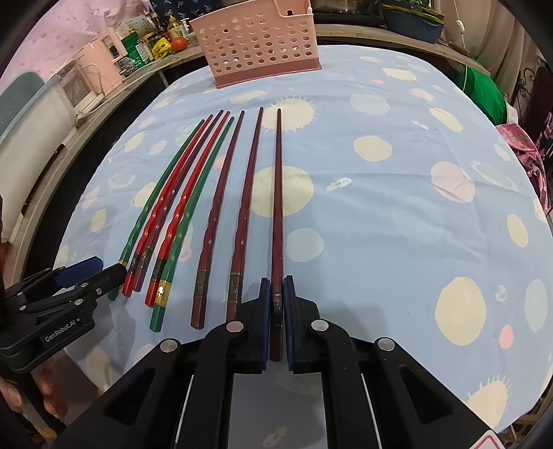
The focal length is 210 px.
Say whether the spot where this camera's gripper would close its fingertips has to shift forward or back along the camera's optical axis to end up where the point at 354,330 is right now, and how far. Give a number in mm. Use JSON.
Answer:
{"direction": "back", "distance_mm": 23}

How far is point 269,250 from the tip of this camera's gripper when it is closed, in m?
0.03

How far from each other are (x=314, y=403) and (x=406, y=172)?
0.578 ft

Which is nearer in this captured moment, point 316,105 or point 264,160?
point 264,160

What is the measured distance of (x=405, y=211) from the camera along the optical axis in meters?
0.13

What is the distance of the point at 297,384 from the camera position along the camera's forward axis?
98 millimetres

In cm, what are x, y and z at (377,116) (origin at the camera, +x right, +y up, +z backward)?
(10.5, 12.1, -18.4)

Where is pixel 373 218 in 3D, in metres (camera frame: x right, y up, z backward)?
(0.065, 0.009, -0.136)

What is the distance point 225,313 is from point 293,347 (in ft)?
0.24

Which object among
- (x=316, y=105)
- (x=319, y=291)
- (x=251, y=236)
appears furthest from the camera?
(x=316, y=105)

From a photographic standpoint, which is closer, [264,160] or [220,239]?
[220,239]

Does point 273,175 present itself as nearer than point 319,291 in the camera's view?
No

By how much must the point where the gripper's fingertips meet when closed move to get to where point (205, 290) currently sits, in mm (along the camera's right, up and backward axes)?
(-49, -3, -4)

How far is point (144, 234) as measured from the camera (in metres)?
0.17

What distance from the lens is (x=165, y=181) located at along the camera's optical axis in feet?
0.66

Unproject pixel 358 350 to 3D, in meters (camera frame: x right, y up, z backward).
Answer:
(0.028, -0.041, -0.063)

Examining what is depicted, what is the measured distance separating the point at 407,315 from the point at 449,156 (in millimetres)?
155

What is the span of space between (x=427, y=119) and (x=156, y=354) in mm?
292

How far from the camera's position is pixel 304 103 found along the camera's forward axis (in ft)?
0.71

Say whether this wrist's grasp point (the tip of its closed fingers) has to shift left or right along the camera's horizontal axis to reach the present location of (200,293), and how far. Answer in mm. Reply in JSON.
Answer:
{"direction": "left", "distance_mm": 52}

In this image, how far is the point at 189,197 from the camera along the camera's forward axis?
18.0 cm

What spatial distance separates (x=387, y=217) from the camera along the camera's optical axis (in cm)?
13.4

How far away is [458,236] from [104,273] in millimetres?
271

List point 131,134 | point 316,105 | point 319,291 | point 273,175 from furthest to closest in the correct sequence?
1. point 131,134
2. point 316,105
3. point 273,175
4. point 319,291

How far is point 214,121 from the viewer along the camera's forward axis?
0.767ft

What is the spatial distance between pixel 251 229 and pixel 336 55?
40.5cm

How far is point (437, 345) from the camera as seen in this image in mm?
88
